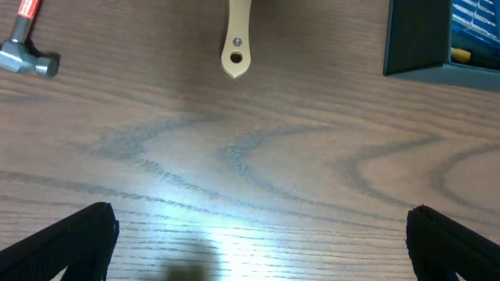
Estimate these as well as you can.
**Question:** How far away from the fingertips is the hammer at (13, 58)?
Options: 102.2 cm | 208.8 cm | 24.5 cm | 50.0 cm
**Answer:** 24.5 cm

